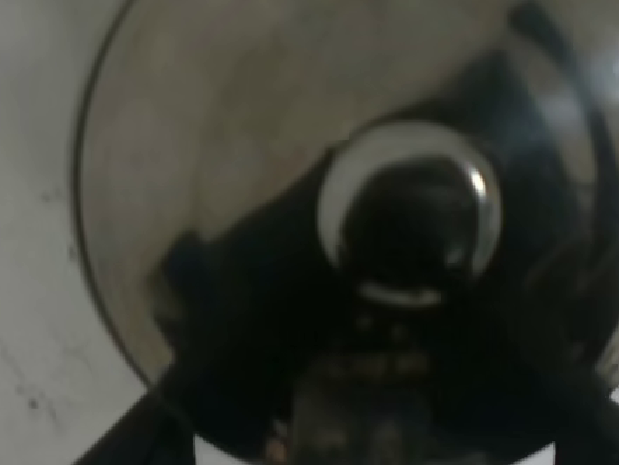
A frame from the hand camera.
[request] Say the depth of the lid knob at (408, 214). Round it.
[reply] I'd say 9 centimetres.
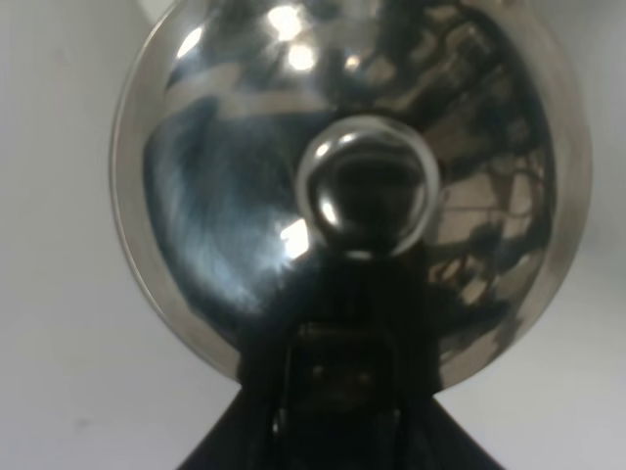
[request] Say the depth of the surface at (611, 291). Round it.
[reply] I'd say 20 centimetres.
